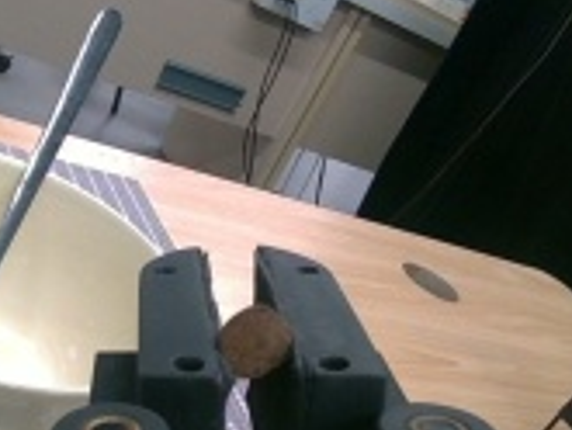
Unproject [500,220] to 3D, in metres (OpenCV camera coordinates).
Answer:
(0.470, 0.016, 1.798)

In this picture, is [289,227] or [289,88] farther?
[289,88]

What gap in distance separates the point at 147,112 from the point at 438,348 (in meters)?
2.241

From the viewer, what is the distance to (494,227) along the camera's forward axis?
1806 mm

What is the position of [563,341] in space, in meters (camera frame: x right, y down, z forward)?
(0.214, 0.101, 0.632)

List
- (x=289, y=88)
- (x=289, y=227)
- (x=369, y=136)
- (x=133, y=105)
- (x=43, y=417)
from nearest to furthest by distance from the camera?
(x=43, y=417), (x=289, y=227), (x=289, y=88), (x=369, y=136), (x=133, y=105)

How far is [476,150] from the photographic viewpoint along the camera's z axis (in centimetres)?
166.9

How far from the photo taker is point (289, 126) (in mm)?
1851

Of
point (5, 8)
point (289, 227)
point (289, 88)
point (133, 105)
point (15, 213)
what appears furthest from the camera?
point (133, 105)

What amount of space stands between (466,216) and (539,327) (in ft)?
3.739

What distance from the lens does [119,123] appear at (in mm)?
2403

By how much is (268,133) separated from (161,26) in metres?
0.389

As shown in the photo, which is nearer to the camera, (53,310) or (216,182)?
(53,310)

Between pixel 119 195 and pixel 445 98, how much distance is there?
4.350 feet

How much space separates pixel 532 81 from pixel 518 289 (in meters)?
1.018

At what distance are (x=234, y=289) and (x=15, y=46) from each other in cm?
124.8

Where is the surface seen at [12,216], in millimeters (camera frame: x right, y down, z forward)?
(-92, 0, 242)

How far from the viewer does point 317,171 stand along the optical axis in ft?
6.819

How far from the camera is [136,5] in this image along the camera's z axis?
5.064 feet

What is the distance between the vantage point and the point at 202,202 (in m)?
0.506

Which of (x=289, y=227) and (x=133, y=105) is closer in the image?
(x=289, y=227)

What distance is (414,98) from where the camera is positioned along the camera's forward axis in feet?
6.440

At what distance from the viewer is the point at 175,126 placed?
7.756 ft
